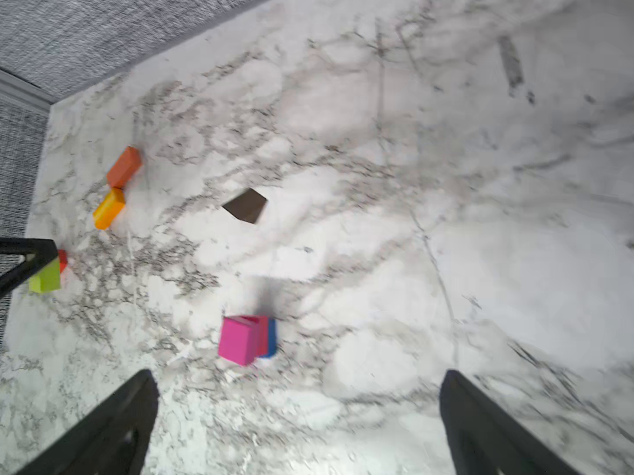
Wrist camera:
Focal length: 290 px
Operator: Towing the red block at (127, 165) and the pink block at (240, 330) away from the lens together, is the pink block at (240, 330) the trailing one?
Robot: yes
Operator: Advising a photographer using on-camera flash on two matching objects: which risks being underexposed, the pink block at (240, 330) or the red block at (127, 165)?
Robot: the red block
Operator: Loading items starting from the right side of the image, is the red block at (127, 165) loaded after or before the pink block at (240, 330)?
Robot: after
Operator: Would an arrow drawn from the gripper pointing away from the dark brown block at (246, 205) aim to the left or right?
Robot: right
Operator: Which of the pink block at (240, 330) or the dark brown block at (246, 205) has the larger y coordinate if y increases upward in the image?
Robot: the dark brown block
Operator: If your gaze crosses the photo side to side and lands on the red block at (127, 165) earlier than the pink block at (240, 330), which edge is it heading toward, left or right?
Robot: right
